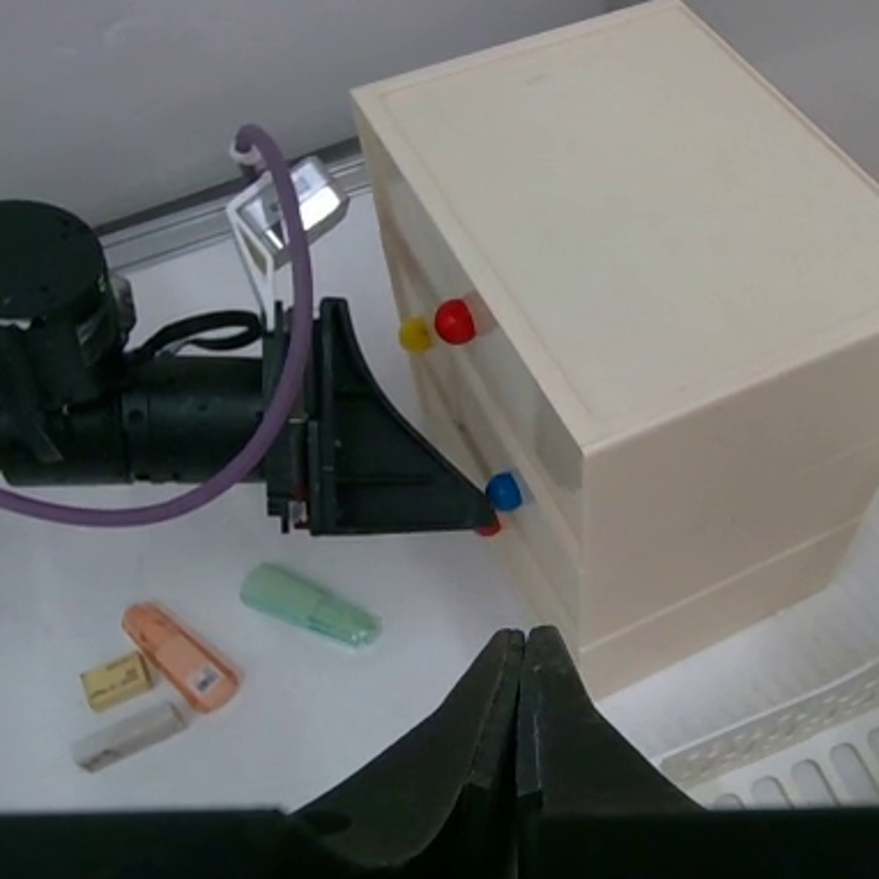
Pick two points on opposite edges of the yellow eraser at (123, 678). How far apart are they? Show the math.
Real size: about 3.6 cm
Opposite edges: (86, 694), (147, 668)
Size in the image = sqrt((147 - 86)^2 + (694 - 668)^2) = 66 px
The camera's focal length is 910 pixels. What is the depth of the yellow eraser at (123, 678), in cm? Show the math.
Depth = focal length * real size / size in the image = 910 * 3.6 / 66 = 49.6 cm
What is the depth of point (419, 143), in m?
0.384
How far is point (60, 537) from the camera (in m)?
0.562
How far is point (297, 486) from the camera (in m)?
0.376
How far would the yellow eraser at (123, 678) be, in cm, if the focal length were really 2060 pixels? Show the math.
Depth = focal length * real size / size in the image = 2060 * 3.6 / 66 = 112.4 cm
